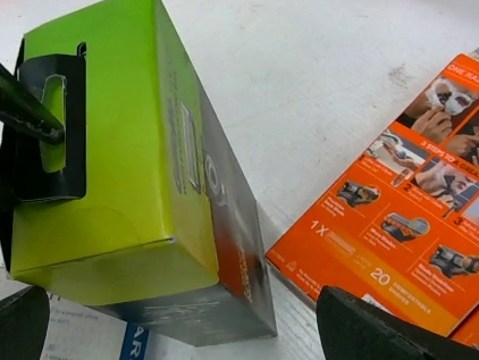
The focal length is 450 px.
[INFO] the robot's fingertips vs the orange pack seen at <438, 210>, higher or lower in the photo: lower
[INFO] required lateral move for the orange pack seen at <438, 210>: right
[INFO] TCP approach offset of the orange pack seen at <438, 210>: 0.085 m
